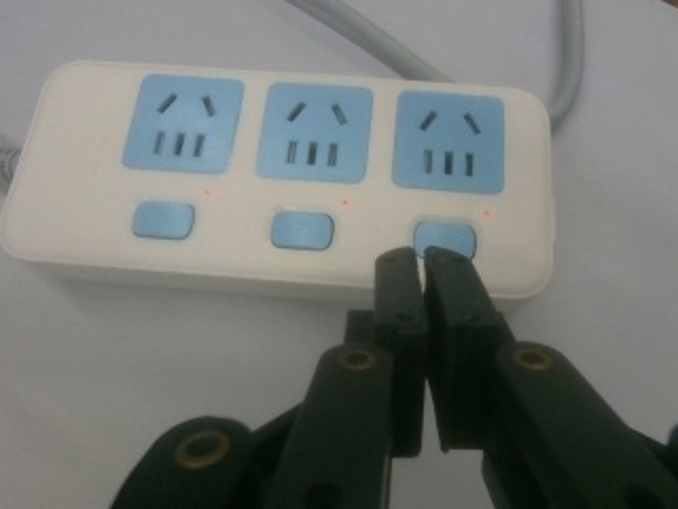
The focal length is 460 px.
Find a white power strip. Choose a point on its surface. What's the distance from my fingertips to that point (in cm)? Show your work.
Where the fingertips would meet: at (414, 281), depth ~ 11.2 cm
White power strip: at (219, 179), depth ~ 14.2 cm
Ahead = object depth - fingertip depth = 14.2 - 11.2 = 3.0 cm
Right of the fingertips ~ -5.8 cm
Down from the fingertips ~ -3.0 cm
Distance = sqrt(ahead**2 + right**2 + down**2) = sqrt(3.0**2 + (-5.8)**2 + (-3.0)**2) = 7.2 cm
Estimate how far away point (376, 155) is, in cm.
14.4
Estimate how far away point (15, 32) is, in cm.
19.3
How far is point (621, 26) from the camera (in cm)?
19.5
